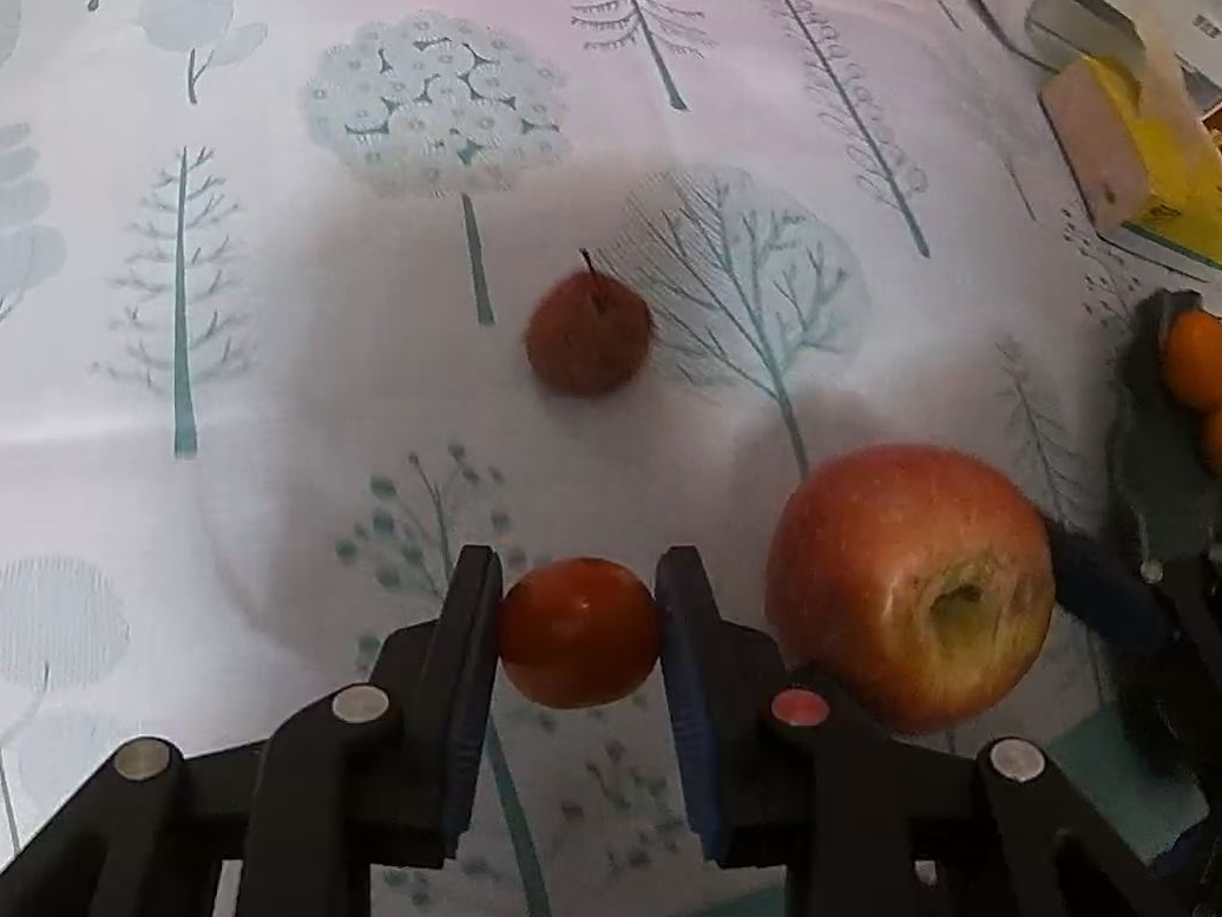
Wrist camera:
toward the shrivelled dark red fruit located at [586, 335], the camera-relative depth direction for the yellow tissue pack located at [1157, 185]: closer
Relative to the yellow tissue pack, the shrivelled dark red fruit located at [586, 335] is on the left in the image.
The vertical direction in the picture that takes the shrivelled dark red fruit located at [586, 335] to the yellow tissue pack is up.
